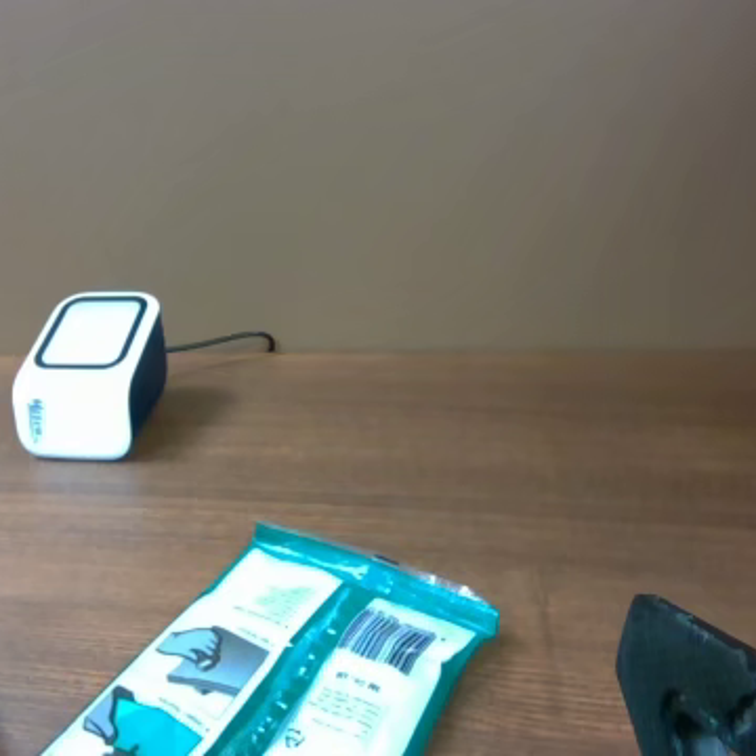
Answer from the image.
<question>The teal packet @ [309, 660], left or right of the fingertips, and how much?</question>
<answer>The left/right displacement of the teal packet @ [309, 660] relative to the tool tip is 7 mm right.</answer>
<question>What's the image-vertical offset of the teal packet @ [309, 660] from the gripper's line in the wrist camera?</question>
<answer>The TCP, moving up or down in the tool frame to center on the teal packet @ [309, 660], needs to go 162 mm down.</answer>
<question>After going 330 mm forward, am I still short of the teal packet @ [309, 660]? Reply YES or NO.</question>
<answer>NO</answer>
